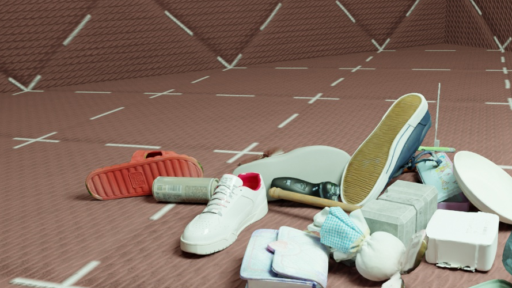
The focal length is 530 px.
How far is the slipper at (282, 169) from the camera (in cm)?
113.2
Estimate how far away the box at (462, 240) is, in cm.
85.5
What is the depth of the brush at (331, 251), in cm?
90.0
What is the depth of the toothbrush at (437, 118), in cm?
133.9
